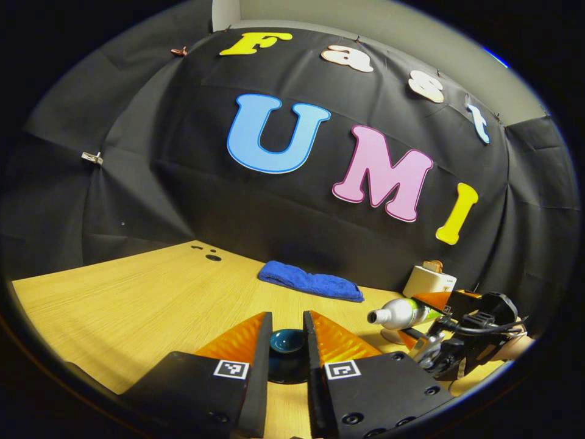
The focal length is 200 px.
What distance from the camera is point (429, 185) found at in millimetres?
679

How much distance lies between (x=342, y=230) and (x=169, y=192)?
68.7 centimetres

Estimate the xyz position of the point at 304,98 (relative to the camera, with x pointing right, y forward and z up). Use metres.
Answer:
(0.049, 0.645, 0.547)

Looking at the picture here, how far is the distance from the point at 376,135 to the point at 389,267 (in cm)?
61.7

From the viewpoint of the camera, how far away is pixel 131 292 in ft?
0.77

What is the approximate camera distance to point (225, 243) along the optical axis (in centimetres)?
75.7

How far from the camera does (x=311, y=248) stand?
0.73 meters

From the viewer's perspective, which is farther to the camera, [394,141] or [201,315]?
[394,141]

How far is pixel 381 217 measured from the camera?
70.0 centimetres

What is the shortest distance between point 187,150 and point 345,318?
806 millimetres

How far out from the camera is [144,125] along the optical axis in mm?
506

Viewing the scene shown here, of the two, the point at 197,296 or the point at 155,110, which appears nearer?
the point at 197,296

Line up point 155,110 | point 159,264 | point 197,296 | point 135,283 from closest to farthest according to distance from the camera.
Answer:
1. point 135,283
2. point 197,296
3. point 159,264
4. point 155,110

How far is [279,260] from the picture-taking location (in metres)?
0.75

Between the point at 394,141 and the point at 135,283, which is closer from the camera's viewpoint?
the point at 135,283

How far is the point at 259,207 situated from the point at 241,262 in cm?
23.7

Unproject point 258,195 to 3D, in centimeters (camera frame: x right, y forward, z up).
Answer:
(-12.4, 69.7, 9.8)

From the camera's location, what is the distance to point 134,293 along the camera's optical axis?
0.24 metres

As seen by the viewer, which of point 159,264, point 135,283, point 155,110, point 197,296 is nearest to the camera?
point 135,283

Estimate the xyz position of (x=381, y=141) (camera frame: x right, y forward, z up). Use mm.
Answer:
(351, 670, 355)

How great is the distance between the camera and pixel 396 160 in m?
0.68

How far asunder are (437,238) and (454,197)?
234mm

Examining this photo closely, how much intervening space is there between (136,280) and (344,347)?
1.307 ft
